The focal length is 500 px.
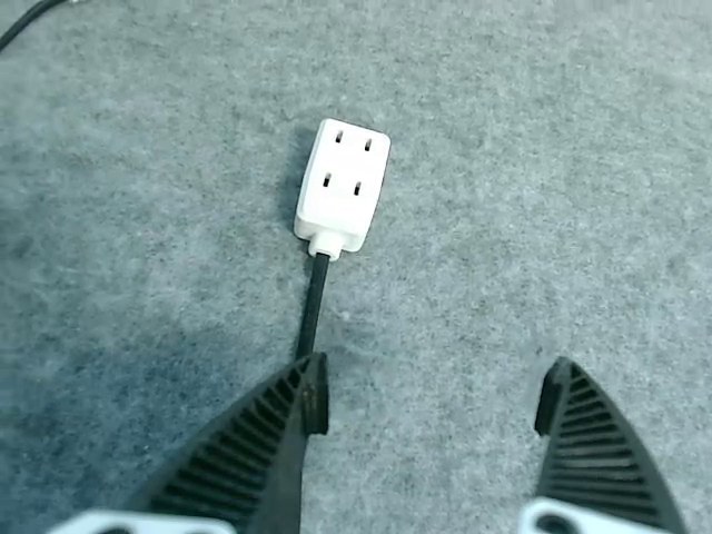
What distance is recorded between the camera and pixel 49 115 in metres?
0.20

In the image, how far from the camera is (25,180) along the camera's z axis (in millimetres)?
187

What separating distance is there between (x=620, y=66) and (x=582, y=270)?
156mm

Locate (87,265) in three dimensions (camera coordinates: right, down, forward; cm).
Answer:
(-10.0, -0.1, 17.9)

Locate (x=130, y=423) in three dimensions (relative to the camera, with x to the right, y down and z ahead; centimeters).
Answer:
(-7.6, 4.9, 16.0)

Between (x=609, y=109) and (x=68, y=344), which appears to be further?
(x=609, y=109)

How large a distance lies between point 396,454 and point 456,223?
0.329 ft

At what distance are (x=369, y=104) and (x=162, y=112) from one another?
9.4 cm

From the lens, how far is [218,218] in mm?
198

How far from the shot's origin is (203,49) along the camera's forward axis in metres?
0.23

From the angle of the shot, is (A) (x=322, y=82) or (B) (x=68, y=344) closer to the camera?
(B) (x=68, y=344)

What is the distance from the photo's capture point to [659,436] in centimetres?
19.3

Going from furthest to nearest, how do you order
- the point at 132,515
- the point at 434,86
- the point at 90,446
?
the point at 434,86 → the point at 90,446 → the point at 132,515

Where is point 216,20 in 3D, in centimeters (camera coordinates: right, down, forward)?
(-7.4, -12.0, 24.5)

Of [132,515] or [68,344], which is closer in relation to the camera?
[132,515]

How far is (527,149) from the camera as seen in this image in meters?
0.25

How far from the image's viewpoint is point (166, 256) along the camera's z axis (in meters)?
0.19

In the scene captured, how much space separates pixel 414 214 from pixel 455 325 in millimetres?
52

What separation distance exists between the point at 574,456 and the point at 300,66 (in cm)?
21.4

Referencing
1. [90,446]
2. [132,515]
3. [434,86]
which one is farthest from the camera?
[434,86]

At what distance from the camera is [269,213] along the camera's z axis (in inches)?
8.03

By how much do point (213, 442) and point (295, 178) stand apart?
0.465ft

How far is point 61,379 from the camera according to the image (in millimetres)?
162
